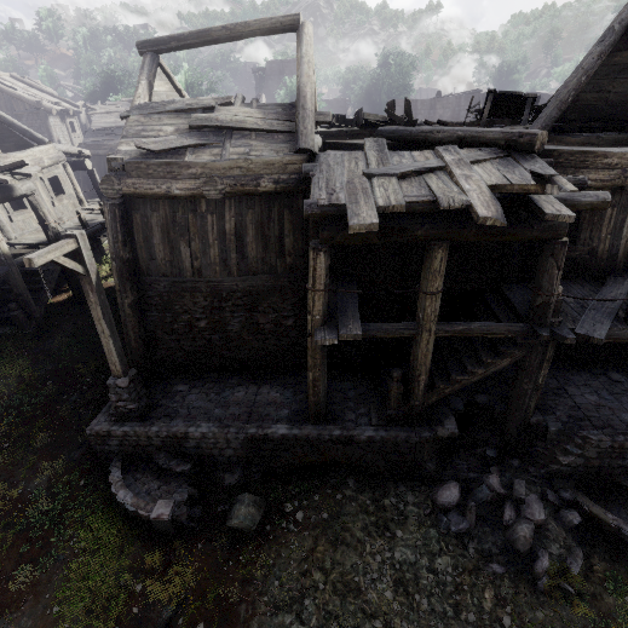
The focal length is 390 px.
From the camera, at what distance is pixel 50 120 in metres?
30.9

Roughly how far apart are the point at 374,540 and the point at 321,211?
6.98m

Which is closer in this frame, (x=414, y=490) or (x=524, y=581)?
(x=524, y=581)

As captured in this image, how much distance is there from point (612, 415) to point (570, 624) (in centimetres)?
449

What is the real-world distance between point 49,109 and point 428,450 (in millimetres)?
37016

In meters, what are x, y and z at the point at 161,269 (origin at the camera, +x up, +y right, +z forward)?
(1.19, -4.04, 10.12)

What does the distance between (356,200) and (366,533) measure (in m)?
7.01

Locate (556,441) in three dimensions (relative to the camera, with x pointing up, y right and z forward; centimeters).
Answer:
(-289, 550, 896)

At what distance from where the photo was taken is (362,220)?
629 cm

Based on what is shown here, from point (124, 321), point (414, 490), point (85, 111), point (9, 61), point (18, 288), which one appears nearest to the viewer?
point (414, 490)

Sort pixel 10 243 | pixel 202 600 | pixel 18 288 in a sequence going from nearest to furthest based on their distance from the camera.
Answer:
pixel 202 600
pixel 18 288
pixel 10 243

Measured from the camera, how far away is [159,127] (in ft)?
31.8

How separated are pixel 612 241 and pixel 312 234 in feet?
23.9

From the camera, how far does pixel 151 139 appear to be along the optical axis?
9.14 meters

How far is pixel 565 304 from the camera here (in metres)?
8.84

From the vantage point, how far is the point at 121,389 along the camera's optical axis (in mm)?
9394

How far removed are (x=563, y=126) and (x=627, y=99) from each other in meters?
2.23

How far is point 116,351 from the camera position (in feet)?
29.8

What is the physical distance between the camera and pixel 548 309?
7.85 m

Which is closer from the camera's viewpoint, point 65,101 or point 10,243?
point 10,243

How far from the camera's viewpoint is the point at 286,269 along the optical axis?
33.0 ft

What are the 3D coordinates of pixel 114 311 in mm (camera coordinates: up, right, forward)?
(109, -7869, 15050)

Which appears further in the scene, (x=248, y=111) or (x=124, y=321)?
(x=124, y=321)
